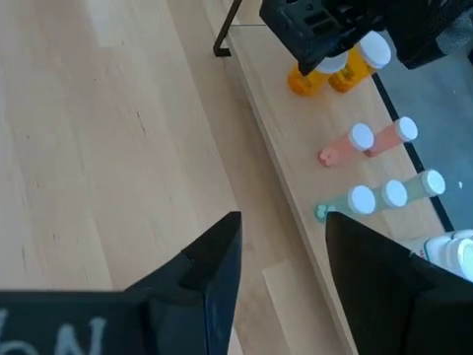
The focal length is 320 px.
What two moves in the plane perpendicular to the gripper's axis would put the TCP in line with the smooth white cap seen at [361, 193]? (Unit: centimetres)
right by 8.9 cm; down by 5.9 cm
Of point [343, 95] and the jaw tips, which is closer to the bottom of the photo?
the jaw tips
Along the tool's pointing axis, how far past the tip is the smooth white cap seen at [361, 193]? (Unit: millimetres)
approx. 168 mm
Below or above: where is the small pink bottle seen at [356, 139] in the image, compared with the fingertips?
above
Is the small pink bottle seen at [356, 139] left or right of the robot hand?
right
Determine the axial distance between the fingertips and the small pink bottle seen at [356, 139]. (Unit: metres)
approx. 0.206 m
